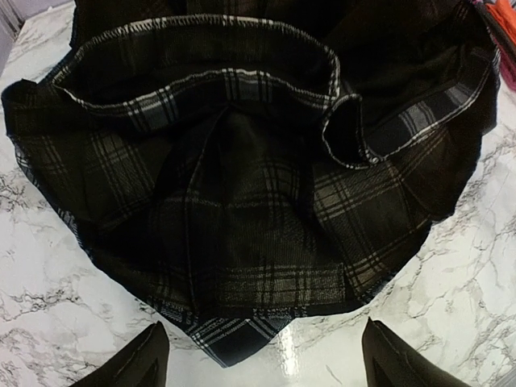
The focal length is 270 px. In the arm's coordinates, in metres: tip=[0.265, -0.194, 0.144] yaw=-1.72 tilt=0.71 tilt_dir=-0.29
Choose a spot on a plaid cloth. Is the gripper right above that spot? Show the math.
Plaid cloth: pixel (250, 171)
Spot straight below the gripper: (251, 310)
Offset right in the picture ≈ 0.000 m
Offset up in the picture ≈ 0.094 m
Picture right, in the arm's axes = (cos(yaw), sin(yaw)) = (cos(-1.72), sin(-1.72)) = (-0.149, -0.989)
Picture up, in the arm's axes = (-sin(yaw), cos(yaw)) = (0.989, -0.149)
Move = offset right × picture right + offset up × picture up = 0.000 × (-0.149, -0.989) + 0.094 × (0.989, -0.149) = (0.093, -0.014) m
Goal = tip + move = (0.265, -0.194) + (0.093, -0.014) = (0.358, -0.208) m
Length of the move = √(0.093² + (-0.014)²) = 0.094 m
Lined up (within 0.02 m)? 0.094 ≥ 0.02, so no
